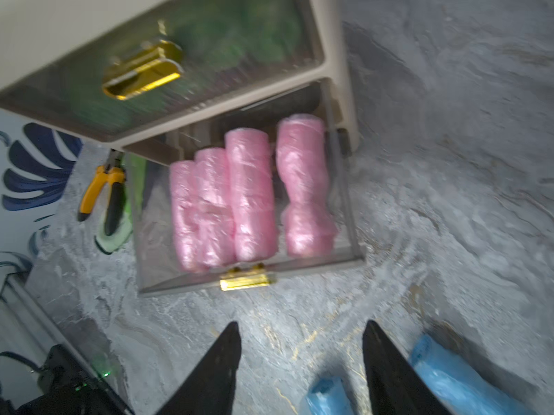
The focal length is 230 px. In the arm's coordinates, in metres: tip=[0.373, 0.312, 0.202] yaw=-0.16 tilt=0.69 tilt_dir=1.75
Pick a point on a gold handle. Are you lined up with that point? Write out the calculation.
Gold handle: at (151, 68)
Spot straight below the gripper: (348, 279)
Error right in the image: about -0.075 m
Error up in the image: about 0.114 m
Image right, in the arm's axes = (cos(yaw), sin(yaw)) = (cos(-0.16), sin(-0.16)) = (0.987, -0.159)
Image up, in the arm's axes = (-sin(yaw), cos(yaw)) = (0.159, 0.987)
Move = error right * image right + error up * image up = -0.075 * (0.987, -0.159) + 0.114 * (0.159, 0.987) = (-0.056, 0.124) m
Goal = tip + move = (0.373, 0.312) + (-0.056, 0.124) = (0.317, 0.436) m
Length of the move = sqrt((-0.056)^2 + 0.124^2) = 0.136 m
Lined up (within 0.02 m)? 0.136 >= 0.02, so no
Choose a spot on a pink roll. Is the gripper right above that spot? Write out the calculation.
Pink roll: at (248, 147)
Spot straight below the gripper: (348, 279)
Error right in the image: about -0.067 m
Error up in the image: about 0.110 m
Image right, in the arm's axes = (cos(yaw), sin(yaw)) = (cos(-0.16), sin(-0.16)) = (0.987, -0.159)
Image up, in the arm's axes = (-sin(yaw), cos(yaw)) = (0.159, 0.987)
Move = error right * image right + error up * image up = -0.067 * (0.987, -0.159) + 0.110 * (0.159, 0.987) = (-0.049, 0.119) m
Goal = tip + move = (0.373, 0.312) + (-0.049, 0.119) = (0.324, 0.431) m
Length of the move = sqrt((-0.049)^2 + 0.119^2) = 0.129 m
Lined up (within 0.02 m)? 0.129 >= 0.02, so no
